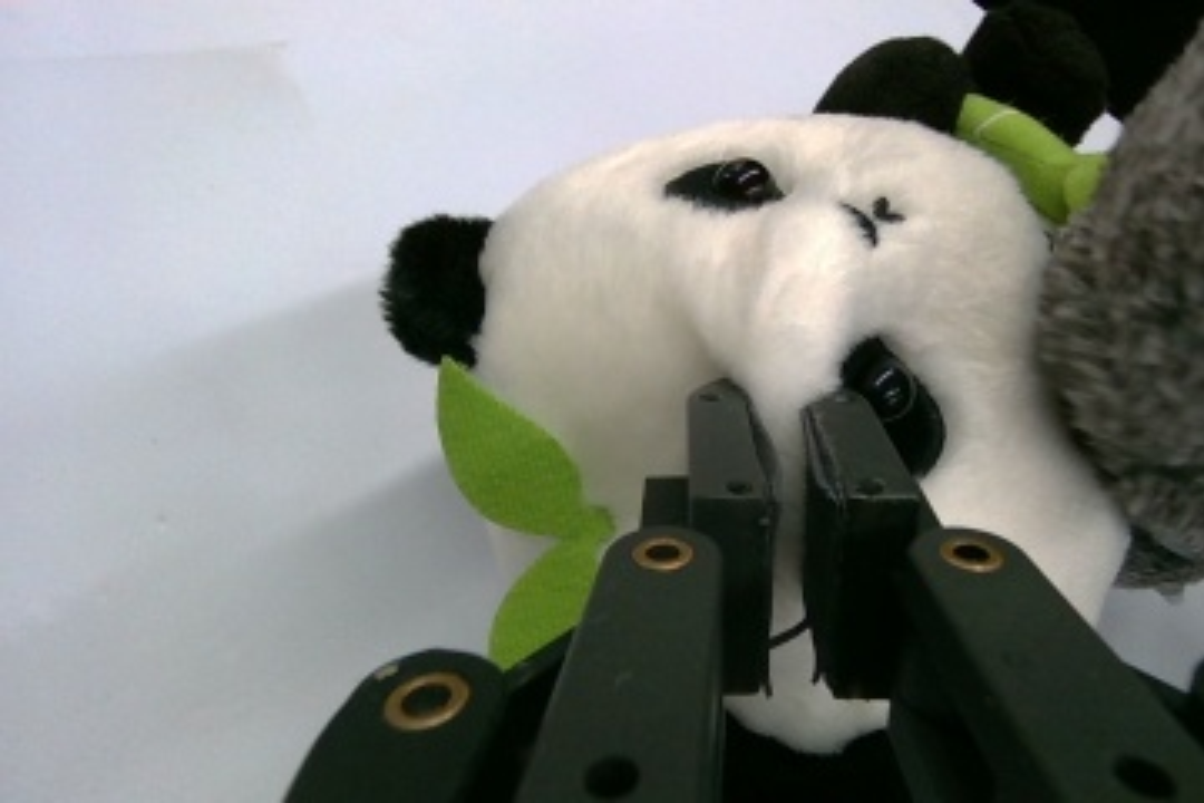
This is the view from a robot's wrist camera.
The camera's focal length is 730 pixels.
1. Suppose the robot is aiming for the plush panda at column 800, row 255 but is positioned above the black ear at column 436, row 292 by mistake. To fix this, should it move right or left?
Right
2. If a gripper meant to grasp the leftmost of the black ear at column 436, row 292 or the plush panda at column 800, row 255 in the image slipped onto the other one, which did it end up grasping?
The plush panda
